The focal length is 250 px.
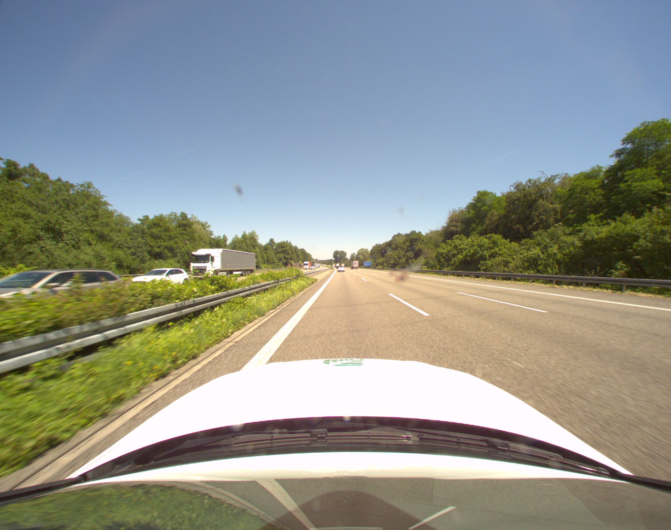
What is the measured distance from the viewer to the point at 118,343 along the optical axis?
3.89 meters

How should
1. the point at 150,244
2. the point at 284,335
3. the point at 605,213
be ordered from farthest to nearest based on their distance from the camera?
the point at 150,244 > the point at 605,213 > the point at 284,335

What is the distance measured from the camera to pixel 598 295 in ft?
36.4

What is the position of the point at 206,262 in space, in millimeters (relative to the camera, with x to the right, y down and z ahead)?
(-15985, -189, 30075)

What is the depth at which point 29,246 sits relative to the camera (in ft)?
64.6

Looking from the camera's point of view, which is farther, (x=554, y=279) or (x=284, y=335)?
(x=554, y=279)

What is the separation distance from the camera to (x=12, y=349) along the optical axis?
2.67m

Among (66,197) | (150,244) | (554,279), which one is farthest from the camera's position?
(150,244)

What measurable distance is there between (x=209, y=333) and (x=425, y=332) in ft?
15.3

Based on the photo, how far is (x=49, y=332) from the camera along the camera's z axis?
117 inches

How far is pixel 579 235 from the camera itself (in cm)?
1823

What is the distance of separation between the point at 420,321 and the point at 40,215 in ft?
111

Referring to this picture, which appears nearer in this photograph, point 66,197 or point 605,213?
point 66,197

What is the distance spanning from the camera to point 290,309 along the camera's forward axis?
28.7 feet

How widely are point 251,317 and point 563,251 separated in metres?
23.9

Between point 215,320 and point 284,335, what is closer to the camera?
point 284,335

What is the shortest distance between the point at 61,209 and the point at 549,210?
68.7 metres

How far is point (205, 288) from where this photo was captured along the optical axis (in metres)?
6.95

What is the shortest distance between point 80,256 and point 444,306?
99.8 feet

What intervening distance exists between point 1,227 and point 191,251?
69.8 feet

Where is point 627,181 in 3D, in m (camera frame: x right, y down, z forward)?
(34.81, -9.87, 30.41)

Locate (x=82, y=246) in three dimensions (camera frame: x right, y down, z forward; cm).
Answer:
(-2721, -179, 2653)

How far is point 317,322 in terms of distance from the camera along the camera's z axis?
6754 millimetres
